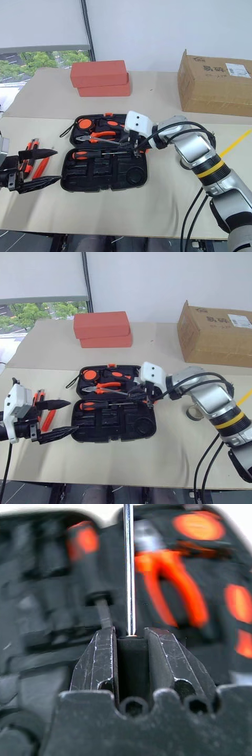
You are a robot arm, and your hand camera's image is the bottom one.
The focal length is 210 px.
[request] Can you measure point (58, 636) to the slim screwdriver at (128, 566)?
A. 0.153 m B. 0.265 m C. 0.050 m D. 0.088 m
[reply] D. 0.088 m
[request] Can you measure point (59, 569) to point (45, 618)?
A. 0.049 m B. 0.074 m C. 0.112 m D. 0.032 m
[reply] A. 0.049 m
[request] Can you measure point (19, 564) to point (166, 562)?
A. 0.058 m B. 0.089 m C. 0.136 m D. 0.038 m
[reply] C. 0.136 m
[request] Can you measure point (1, 675) to point (6, 571)?
A. 0.026 m B. 0.062 m C. 0.040 m D. 0.096 m
[reply] D. 0.096 m
[request] camera to the slim screwdriver at (128, 566) distance pls
A. 0.144 m B. 0.052 m C. 0.073 m D. 0.103 m
[reply] D. 0.103 m
[request] quick check: point (166, 562) or point (45, 618) closer to cam?
A. point (166, 562) B. point (45, 618)
[reply] B. point (45, 618)
